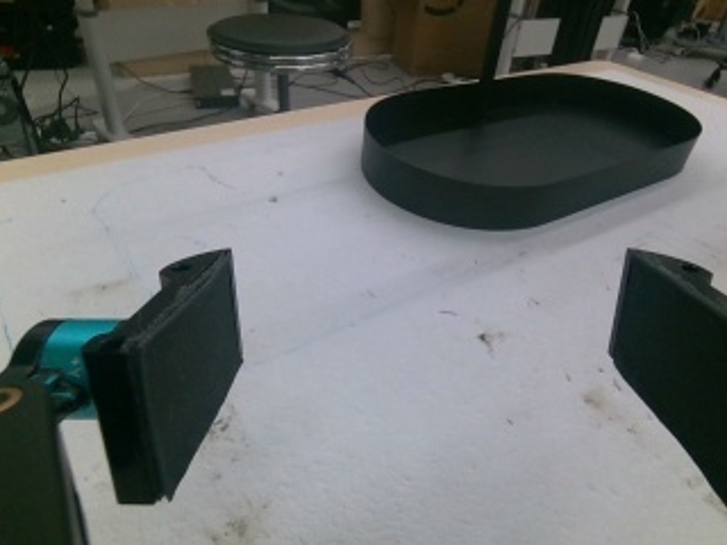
What's the range from the camera to point [712, 344]? Give it in inches.
Close to 2.9 in.

What's the range from the camera to point [694, 78]? Give it in inches.
Close to 118.2 in.

What's the range from the camera to point [503, 101]? Give it in inches.
Close to 17.6 in.

What's the range from the camera to point [684, 103]? Give it in inches.
Close to 20.8 in.

